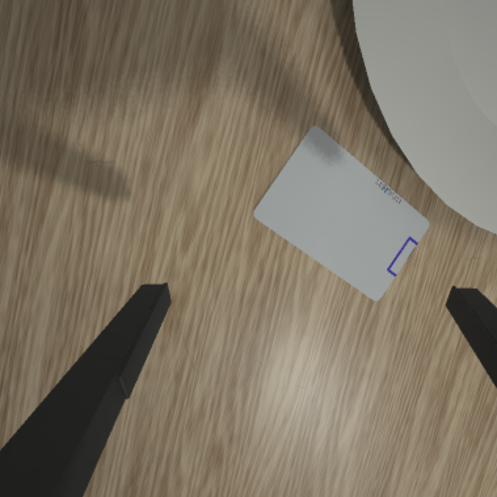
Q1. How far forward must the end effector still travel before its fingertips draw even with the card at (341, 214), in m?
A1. Approximately 0.065 m.

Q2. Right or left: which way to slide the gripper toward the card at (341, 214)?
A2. Pretty sure it's right.

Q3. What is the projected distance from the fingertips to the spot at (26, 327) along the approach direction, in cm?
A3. I'd say 1.6 cm.

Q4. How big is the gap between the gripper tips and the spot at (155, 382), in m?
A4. About 0.099 m straight-line.

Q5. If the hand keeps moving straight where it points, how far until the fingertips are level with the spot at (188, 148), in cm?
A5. Still 6.1 cm.

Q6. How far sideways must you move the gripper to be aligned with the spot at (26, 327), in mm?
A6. 121 mm to the left.

